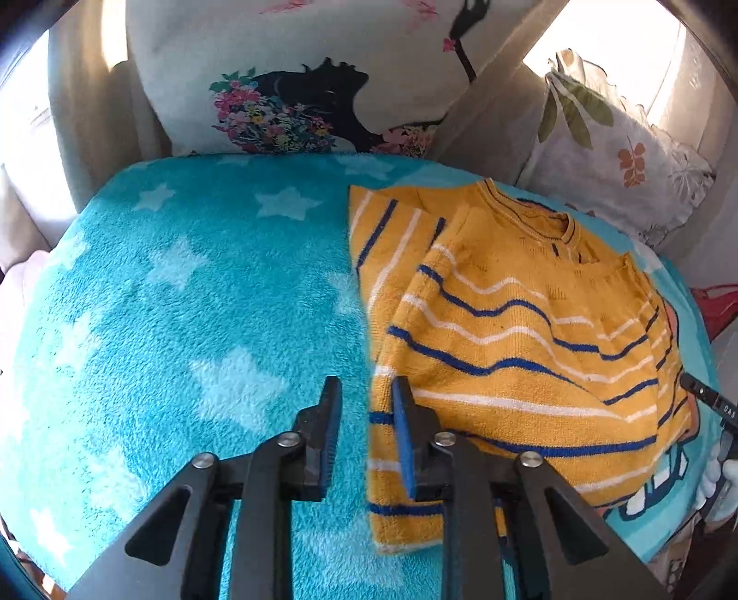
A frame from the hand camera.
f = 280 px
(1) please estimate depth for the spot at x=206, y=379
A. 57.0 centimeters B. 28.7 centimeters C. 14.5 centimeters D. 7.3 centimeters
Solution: C.
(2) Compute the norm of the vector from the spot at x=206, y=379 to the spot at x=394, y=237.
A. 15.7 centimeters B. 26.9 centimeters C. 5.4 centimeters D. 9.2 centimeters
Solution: A.
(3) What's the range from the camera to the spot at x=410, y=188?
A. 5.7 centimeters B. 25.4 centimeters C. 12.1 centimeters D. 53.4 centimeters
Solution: B.
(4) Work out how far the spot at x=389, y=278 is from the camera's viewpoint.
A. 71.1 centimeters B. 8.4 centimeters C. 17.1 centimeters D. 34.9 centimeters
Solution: C.
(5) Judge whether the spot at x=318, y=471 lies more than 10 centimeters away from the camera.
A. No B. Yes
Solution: A.
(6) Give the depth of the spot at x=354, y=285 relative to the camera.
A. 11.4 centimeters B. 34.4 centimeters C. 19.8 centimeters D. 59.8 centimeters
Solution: C.
